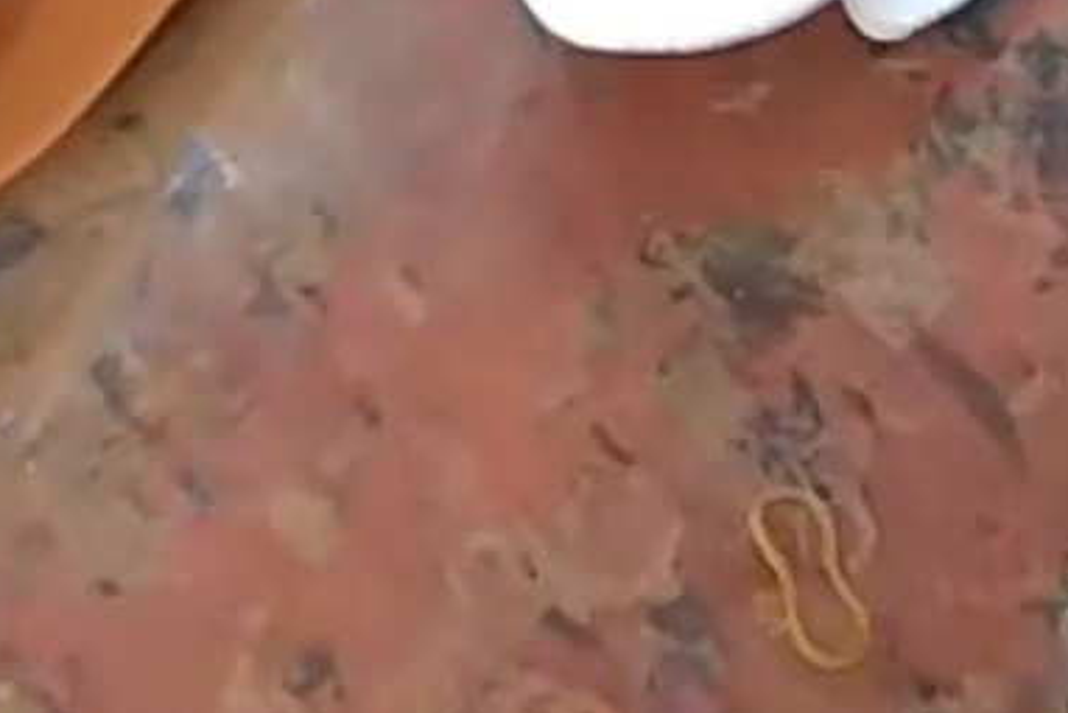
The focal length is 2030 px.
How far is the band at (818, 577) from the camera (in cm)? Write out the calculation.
Opposite edges: (781, 485), (845, 673)
Actual span ≈ 4.3 cm
Apparent span = √((845 − 781)² + (673 − 485)²) = 199 px
Depth = focal length × actual span / apparent span = 2030 × 4.3 / 199 = 43.9 cm
